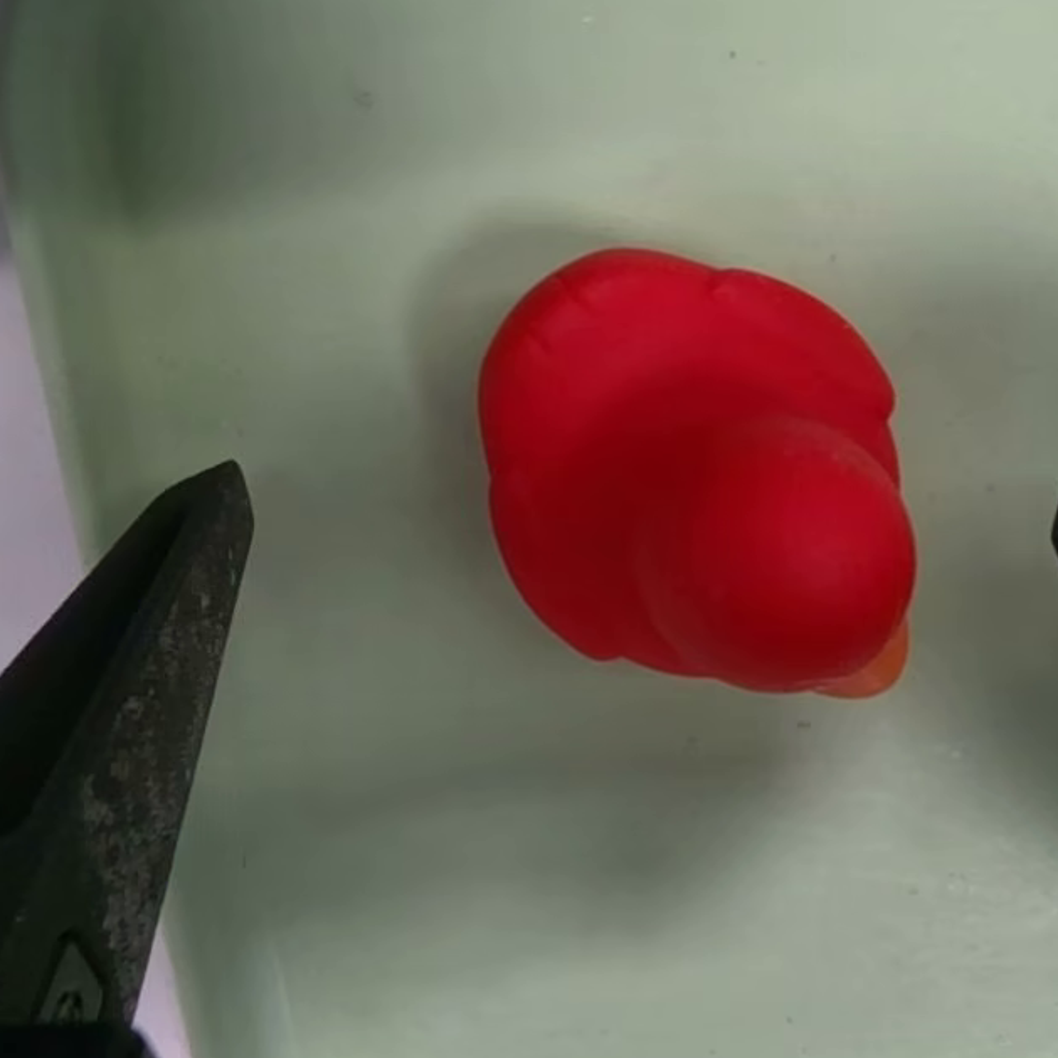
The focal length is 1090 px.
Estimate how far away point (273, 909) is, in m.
0.144
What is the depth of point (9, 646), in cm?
14.2
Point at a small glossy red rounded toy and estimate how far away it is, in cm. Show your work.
Location: (683, 386)
Opposite edges: (487, 457), (897, 481)
Size in the image = √((897 − 487)² + (481 − 457)²) = 411 px
Real size ≈ 4.3 cm
Depth = focal length × real size ÷ size in the image = 1090 × 4.3 ÷ 411 = 11.4 cm
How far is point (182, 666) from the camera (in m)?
0.100
